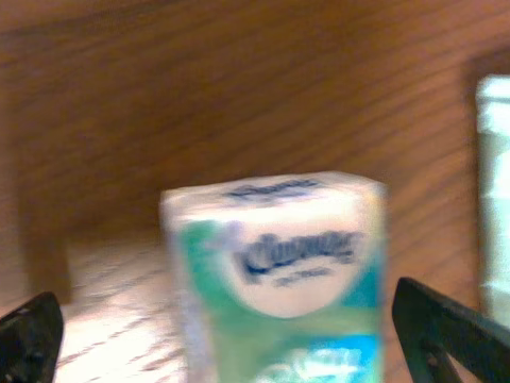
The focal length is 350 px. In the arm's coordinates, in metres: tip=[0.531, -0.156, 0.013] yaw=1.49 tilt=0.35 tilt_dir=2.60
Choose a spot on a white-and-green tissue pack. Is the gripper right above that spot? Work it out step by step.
White-and-green tissue pack: at (277, 237)
Spot straight below the gripper: (218, 316)
Gap right in the picture: about 0.011 m
Gap up in the picture: about 0.026 m
Picture right, in the arm's axes = (cos(yaw), sin(yaw)) = (cos(1.49), sin(1.49)) = (0.081, 0.997)
Picture up, in the arm's axes = (-sin(yaw), cos(yaw)) = (-0.997, 0.081)
Move = gap right * picture right + gap up * picture up = 0.011 * (0.081, 0.997) + 0.026 * (-0.997, 0.081) = (-0.025, 0.013) m
Goal = tip + move = (0.531, -0.156) + (-0.025, 0.013) = (0.506, -0.143) m
Length of the move = sqrt((-0.025)^2 + 0.013^2) = 0.028 m
Lined up (within 0.02 m)? 0.028 >= 0.02, so no
